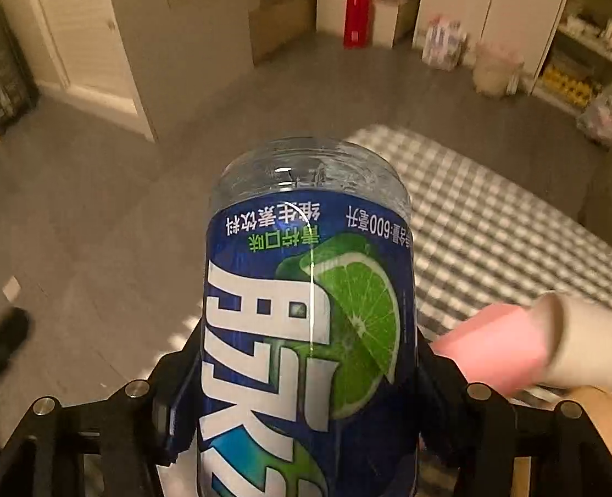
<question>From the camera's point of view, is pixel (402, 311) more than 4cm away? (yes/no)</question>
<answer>Yes</answer>
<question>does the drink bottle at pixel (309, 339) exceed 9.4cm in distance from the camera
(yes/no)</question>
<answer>No</answer>
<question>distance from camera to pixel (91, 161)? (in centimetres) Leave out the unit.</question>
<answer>106.8</answer>
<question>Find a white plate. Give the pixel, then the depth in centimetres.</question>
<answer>No white plate visible</answer>
